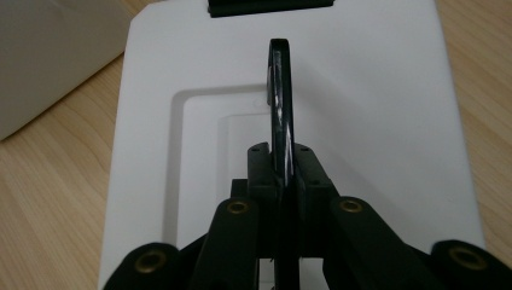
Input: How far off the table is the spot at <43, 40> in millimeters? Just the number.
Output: 53
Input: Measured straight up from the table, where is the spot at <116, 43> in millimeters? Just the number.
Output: 16
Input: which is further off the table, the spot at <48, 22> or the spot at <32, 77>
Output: spot at <48, 22>
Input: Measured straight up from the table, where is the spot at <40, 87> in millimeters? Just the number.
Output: 27
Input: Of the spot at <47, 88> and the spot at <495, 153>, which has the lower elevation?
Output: spot at <495, 153>
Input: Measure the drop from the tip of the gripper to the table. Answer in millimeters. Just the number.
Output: 76
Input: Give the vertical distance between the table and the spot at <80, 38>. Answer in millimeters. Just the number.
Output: 38
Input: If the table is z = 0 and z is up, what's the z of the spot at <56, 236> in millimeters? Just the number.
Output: 0
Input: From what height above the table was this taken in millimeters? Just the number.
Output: 188
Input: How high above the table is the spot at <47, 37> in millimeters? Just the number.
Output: 54
